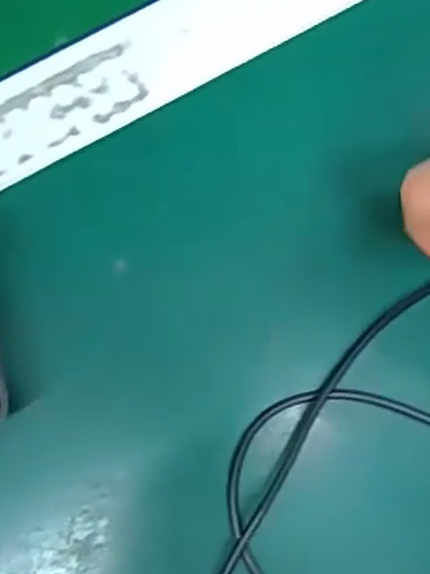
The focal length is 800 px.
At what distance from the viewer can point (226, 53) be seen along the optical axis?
13.50 inches

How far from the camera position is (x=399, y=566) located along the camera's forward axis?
0.341 meters

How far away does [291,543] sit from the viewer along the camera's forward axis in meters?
0.348

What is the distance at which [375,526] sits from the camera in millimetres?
348

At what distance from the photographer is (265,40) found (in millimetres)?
346

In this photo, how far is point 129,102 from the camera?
33.5 cm

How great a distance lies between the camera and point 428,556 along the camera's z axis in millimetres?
340

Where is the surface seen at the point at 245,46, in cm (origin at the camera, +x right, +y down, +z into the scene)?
(1.3, -10.0, 34.4)

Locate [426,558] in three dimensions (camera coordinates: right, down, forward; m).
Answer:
(0.090, 0.116, 0.340)

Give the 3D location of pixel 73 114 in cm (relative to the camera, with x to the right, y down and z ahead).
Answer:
(-5.8, -7.0, 33.4)

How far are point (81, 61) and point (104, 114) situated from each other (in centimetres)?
2.7

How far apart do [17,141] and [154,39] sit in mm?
71

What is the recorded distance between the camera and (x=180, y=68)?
0.340 m

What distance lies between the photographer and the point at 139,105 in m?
0.336
